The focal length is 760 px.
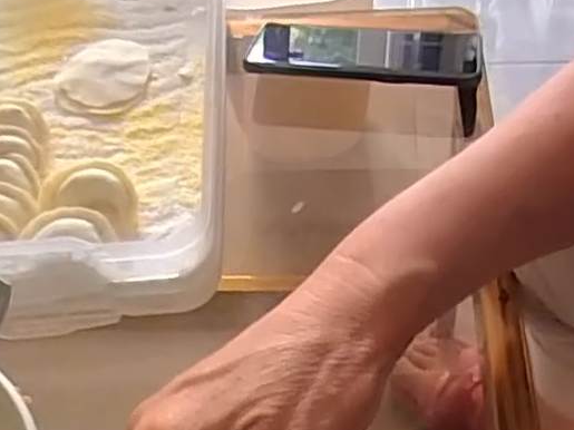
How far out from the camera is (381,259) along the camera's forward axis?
0.261 metres

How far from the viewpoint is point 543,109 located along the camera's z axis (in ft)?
0.982

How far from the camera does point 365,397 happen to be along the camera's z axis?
9.41 inches

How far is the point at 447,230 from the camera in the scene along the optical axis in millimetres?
268

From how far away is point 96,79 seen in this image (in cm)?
50.7

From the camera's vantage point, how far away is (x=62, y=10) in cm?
57.1

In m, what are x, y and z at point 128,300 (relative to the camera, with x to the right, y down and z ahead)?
(-0.088, 0.048, 0.427)

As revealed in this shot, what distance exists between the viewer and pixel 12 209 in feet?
1.410

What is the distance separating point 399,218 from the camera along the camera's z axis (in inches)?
10.67

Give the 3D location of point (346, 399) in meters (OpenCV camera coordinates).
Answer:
(0.018, 0.057, 0.235)

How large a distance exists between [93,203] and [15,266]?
0.056 m

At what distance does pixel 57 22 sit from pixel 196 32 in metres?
0.103

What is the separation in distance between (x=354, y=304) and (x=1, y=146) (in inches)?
11.43

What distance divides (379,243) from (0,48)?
1.290 feet

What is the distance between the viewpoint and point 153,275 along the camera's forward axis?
0.407 metres

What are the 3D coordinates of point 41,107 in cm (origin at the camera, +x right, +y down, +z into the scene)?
(-16.1, -7.0, 50.7)
